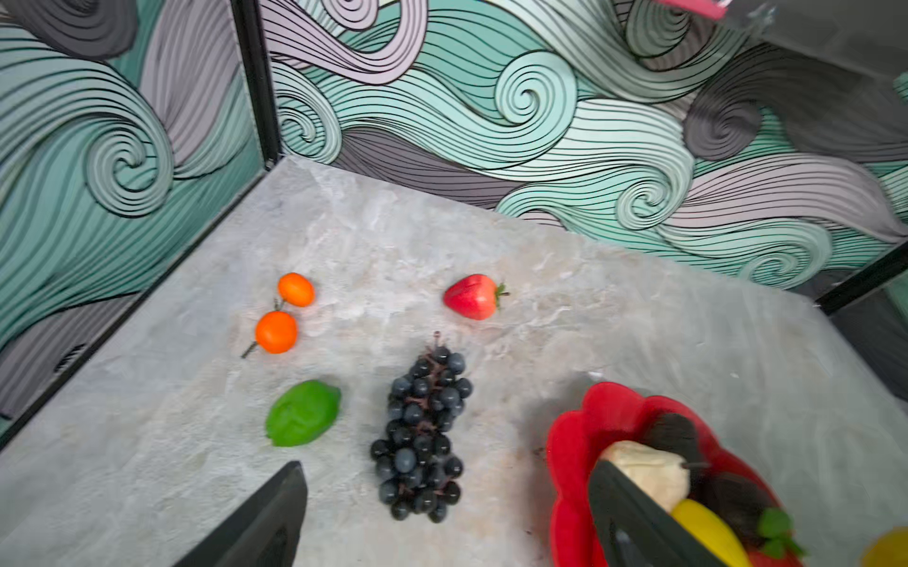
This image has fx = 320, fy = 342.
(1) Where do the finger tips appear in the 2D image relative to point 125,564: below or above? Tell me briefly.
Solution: In the 2D image, the finger tips are above point 125,564.
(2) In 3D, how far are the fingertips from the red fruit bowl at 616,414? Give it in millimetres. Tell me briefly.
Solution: About 334 mm from the red fruit bowl at 616,414.
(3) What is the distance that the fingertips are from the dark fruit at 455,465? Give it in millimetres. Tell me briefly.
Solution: 238 mm, roughly.
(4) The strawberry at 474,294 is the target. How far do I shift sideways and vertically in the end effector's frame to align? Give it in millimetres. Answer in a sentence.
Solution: The alignment correction needed for the strawberry at 474,294 in the gripper's frame is 34 mm to the right and 104 mm down.
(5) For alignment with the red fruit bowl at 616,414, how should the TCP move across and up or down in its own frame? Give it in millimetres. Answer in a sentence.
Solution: The sideways and vertical offset from the gripper's axis to the red fruit bowl at 616,414 is 190 mm to the right and 191 mm down.
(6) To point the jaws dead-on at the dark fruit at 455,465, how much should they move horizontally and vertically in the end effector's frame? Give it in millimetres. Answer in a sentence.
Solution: The in-plane displacement from the gripper axis to the dark fruit at 455,465 amounts to 7 mm to the right and 192 mm down.
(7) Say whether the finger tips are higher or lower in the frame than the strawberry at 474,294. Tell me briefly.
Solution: In the frame, the finger tips appear lower than the strawberry at 474,294.
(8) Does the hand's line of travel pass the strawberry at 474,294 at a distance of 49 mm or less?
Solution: No
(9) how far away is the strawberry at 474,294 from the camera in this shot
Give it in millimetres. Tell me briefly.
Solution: Roughly 414 mm.
